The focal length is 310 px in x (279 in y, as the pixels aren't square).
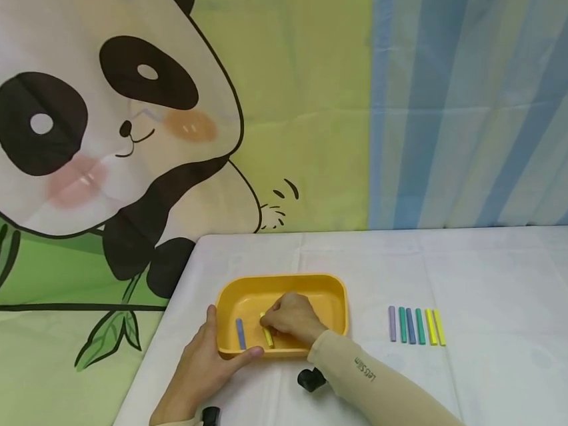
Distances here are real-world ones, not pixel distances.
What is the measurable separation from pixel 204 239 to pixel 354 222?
39.1 cm

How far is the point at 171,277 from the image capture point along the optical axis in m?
0.72

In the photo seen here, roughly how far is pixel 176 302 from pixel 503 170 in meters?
0.73

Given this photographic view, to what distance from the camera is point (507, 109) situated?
18.23 inches

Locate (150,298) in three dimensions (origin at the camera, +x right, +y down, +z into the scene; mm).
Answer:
(-264, 191, 653)

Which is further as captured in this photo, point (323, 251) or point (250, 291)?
point (323, 251)

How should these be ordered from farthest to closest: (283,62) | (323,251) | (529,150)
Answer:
(323,251) > (529,150) > (283,62)

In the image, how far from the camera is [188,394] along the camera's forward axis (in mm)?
450

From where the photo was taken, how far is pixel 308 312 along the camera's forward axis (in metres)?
0.52

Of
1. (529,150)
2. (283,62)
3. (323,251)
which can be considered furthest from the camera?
(323,251)

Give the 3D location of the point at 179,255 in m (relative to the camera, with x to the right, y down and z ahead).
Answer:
(-0.239, 0.111, 0.754)

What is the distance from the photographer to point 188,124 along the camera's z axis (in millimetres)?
599

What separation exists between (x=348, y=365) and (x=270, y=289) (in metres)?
0.26

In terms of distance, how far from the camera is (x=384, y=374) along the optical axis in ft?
1.22

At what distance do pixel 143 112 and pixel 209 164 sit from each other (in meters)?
0.15

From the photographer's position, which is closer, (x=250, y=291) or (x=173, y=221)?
(x=250, y=291)

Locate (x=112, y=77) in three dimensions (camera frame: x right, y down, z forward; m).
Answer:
(-0.258, -0.229, 0.523)

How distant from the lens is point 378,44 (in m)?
0.44

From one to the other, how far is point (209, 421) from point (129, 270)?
1.023 feet

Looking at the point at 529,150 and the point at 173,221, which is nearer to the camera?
the point at 529,150

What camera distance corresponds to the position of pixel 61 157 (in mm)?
505

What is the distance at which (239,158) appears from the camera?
24.46 inches

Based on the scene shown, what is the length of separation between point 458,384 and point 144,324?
579 mm
